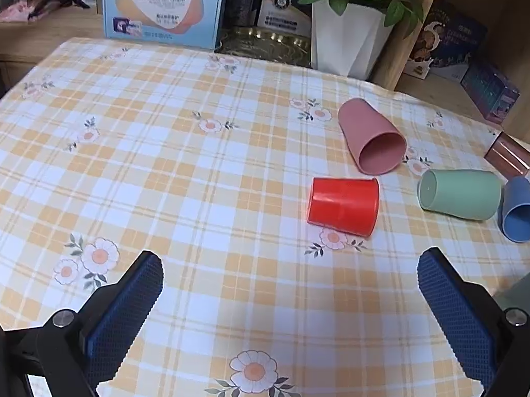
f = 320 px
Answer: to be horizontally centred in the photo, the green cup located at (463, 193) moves left.
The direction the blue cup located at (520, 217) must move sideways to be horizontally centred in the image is left.
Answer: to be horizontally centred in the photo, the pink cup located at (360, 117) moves left.
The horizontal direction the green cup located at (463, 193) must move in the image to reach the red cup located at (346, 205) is left.
